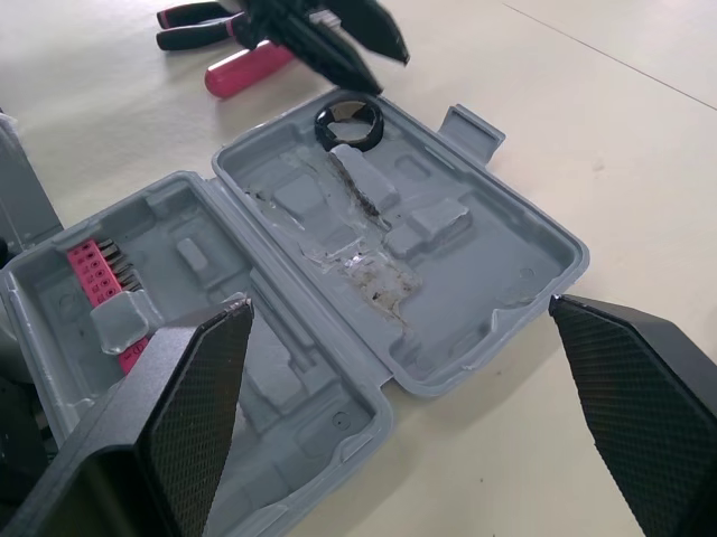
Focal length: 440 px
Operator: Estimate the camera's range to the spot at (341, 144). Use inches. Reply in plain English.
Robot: The distance from the camera to the spot at (341, 144) is 10.9 inches.
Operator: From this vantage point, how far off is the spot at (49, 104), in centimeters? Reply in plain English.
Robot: Along the camera's viewing axis, the spot at (49, 104) is 34.2 centimeters out.
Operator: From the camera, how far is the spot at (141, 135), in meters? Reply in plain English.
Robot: In camera coordinates, the spot at (141, 135) has a depth of 0.319 meters.
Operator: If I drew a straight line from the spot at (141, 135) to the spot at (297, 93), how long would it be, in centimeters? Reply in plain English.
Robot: distance from the spot at (141, 135) to the spot at (297, 93) is roughly 11.9 centimeters
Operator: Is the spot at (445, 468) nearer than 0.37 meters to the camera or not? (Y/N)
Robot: Y.
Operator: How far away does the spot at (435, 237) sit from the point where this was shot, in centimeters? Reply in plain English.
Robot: The spot at (435, 237) sits 23.9 centimeters from the camera.
